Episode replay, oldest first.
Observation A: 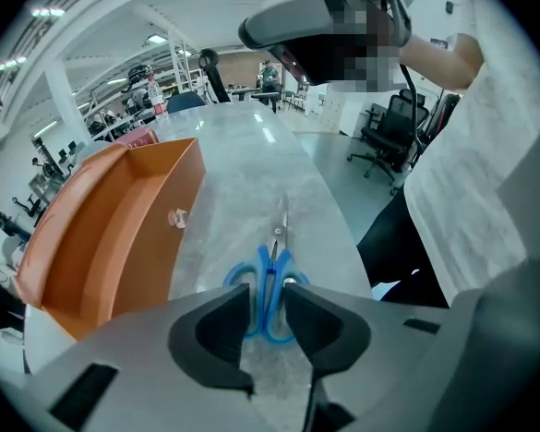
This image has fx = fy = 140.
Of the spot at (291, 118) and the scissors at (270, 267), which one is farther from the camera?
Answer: spot at (291, 118)
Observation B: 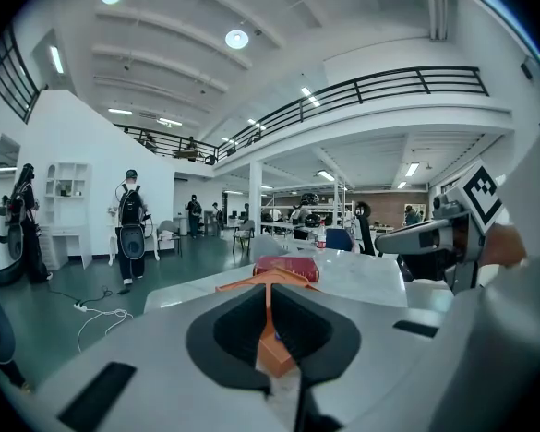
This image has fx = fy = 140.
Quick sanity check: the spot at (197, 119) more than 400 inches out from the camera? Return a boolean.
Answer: False
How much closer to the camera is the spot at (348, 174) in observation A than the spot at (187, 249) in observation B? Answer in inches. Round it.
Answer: 64
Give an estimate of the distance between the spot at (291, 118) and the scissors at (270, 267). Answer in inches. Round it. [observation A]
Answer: 149
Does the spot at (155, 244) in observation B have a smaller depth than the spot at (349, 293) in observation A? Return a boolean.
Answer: False
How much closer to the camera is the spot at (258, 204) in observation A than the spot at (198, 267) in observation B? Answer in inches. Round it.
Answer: 81
